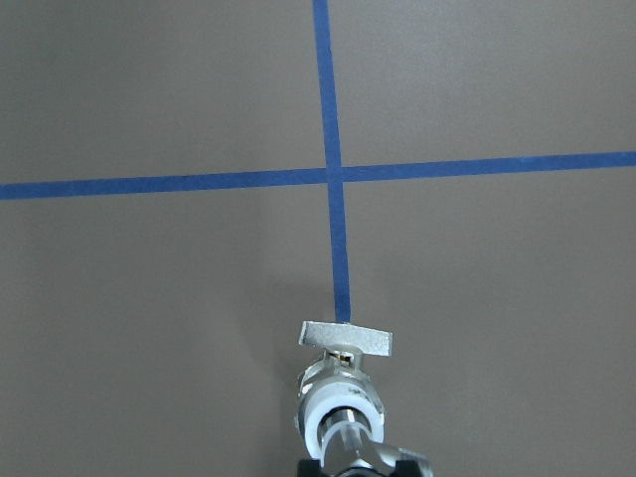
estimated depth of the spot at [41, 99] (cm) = 29.1
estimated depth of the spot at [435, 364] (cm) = 28.9
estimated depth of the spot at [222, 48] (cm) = 29.7
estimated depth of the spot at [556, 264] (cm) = 29.5
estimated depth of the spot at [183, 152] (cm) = 29.2
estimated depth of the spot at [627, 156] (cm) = 30.1
